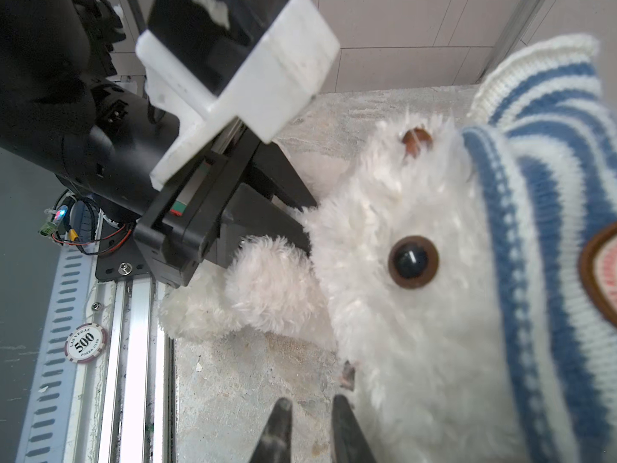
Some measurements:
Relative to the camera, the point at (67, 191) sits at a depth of 16 inches.
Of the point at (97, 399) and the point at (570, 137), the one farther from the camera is the point at (97, 399).
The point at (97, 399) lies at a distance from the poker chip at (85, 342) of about 2 inches.
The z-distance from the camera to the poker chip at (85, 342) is 12 inches.
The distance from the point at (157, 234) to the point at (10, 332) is 14 inches.
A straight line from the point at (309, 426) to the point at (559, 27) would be 32 inches long.
